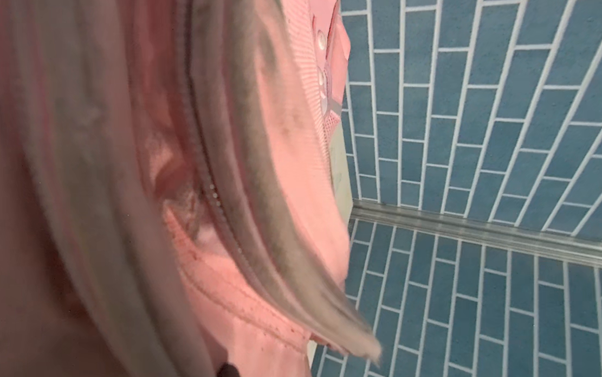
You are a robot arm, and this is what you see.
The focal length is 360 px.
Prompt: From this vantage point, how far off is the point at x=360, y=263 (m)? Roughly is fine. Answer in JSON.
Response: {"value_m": 0.90}

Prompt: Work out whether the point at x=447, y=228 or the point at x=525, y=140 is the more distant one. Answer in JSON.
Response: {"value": "point at x=447, y=228"}

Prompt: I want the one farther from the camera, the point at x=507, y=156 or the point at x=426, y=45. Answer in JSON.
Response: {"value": "point at x=507, y=156"}

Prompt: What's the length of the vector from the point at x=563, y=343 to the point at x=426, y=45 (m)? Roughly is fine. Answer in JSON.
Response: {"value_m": 0.55}

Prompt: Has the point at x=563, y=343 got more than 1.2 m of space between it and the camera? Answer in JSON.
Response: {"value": false}

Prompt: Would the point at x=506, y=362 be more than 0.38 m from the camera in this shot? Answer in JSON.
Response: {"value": true}

